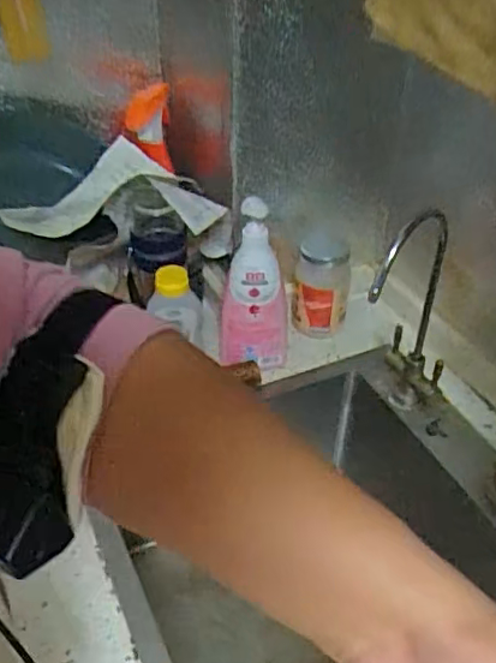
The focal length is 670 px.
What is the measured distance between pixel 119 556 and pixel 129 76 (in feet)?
2.287

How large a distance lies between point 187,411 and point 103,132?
78.3 cm

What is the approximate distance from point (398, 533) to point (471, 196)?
1.776ft

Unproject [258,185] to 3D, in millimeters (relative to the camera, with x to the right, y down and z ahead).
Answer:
(14, -184, 866)

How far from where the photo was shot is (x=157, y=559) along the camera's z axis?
0.869m

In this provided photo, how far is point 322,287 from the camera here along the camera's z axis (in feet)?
2.879

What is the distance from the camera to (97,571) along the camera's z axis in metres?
0.647

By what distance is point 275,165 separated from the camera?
2.786 ft

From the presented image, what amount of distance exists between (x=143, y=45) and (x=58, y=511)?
0.792 metres

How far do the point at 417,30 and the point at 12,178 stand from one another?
624 millimetres

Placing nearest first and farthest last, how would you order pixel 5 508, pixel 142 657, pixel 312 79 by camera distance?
1. pixel 5 508
2. pixel 142 657
3. pixel 312 79

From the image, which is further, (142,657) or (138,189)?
(138,189)

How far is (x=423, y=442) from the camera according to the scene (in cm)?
78.5

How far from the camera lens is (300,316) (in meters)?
0.922

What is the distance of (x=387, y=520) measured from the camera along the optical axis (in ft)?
0.836

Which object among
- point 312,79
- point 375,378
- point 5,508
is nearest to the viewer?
point 5,508

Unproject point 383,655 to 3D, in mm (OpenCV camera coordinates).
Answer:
(49, 117, 235)

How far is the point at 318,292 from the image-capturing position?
0.872 metres

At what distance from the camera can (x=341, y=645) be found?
0.246 meters

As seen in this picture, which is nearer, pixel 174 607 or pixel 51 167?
pixel 174 607

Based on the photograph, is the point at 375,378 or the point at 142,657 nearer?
the point at 142,657

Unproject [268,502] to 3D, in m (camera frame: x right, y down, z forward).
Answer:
(0.009, 0.072, 0.278)

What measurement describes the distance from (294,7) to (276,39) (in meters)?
0.042
